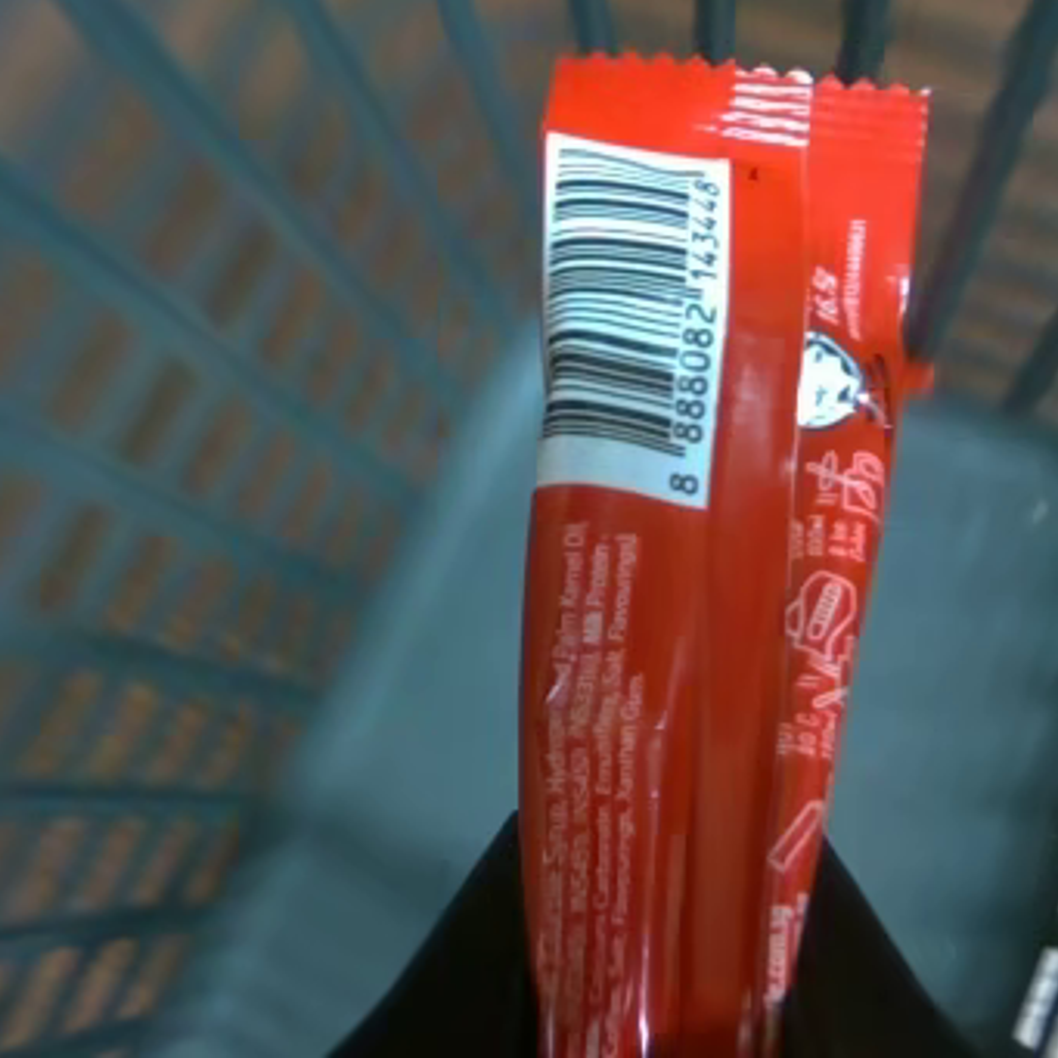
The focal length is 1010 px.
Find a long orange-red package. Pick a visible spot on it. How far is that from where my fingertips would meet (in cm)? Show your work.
Where the fingertips would meet: pixel (631, 861), depth ≈ 9.5 cm
Long orange-red package: pixel (736, 376), depth ≈ 6.4 cm
Ahead = object depth − fingertip depth = 6.4 − 9.5 = -3.1 cm
Right of the fingertips ≈ 0.7 cm
Down from the fingertips ≈ -4.2 cm
Total distance = √(ahead² + right² + down²) = √((-3.1)² + 0.7² + (-4.2)²) = 5.3 cm
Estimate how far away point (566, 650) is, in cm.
6.4
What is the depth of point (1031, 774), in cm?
31.1
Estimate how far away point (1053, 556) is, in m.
0.327
